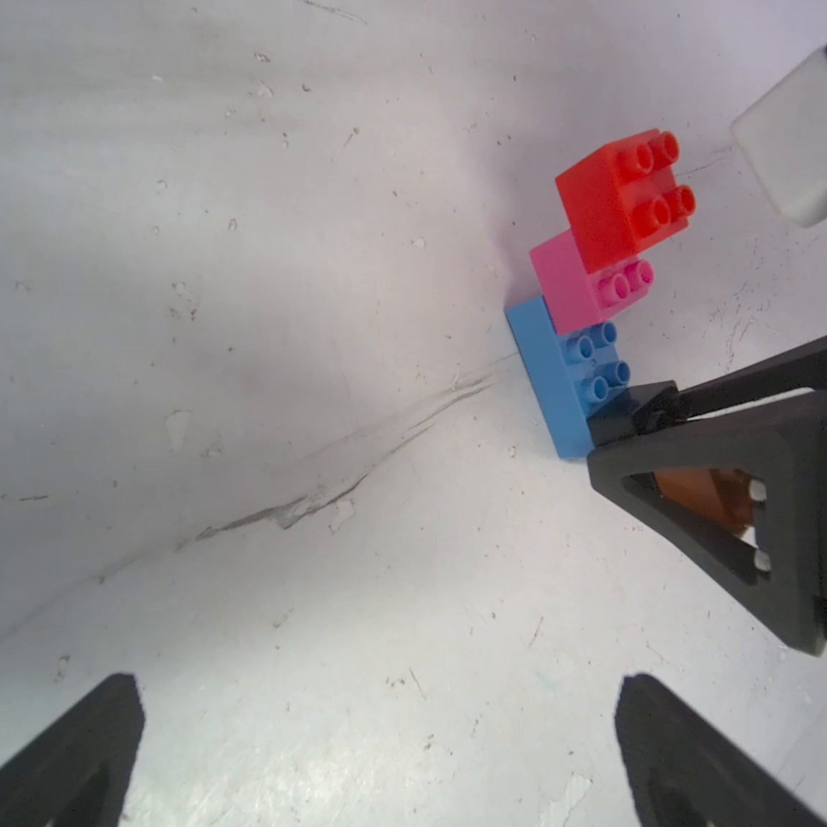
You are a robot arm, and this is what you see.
Q: Say whether the blue brick at (x=578, y=374) is less than 8 cm from the pincer tips. True or false?
A: False.
Q: In a straight line, how far is the pink brick at (x=582, y=296) from the fingertips, in centimetres? Round it.
A: 14 cm.
